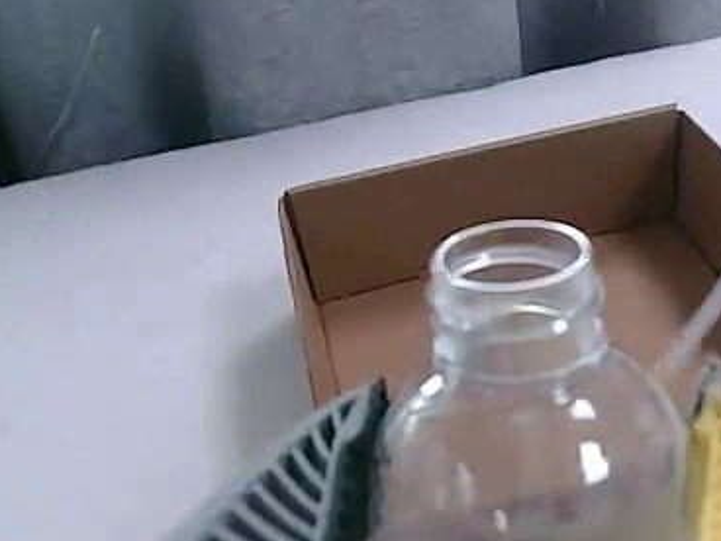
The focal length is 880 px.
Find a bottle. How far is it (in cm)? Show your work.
Location: (531, 530)
Endpoints: (379, 483), (686, 483)
Size in pixels = 686 - 379 = 307 px
Actual size ≈ 3.9 cm
Distance = focal length × actual size / size in pixels = 880 × 3.9 / 307 = 11.2 cm
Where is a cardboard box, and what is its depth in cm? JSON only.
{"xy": [663, 200], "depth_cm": 34.6}
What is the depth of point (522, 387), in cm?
10.8
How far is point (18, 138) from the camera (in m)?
0.434
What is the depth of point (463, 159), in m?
0.312
